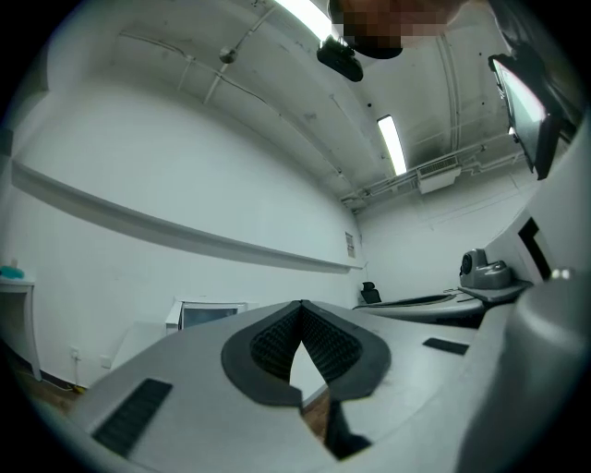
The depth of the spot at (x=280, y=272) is 1.55 m.
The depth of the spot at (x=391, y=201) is 2.96 m.
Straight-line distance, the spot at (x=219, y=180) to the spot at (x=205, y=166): 0.18 m.
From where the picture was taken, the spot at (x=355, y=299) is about 2.64 m away.
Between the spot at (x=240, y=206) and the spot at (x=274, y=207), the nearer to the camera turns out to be the spot at (x=240, y=206).
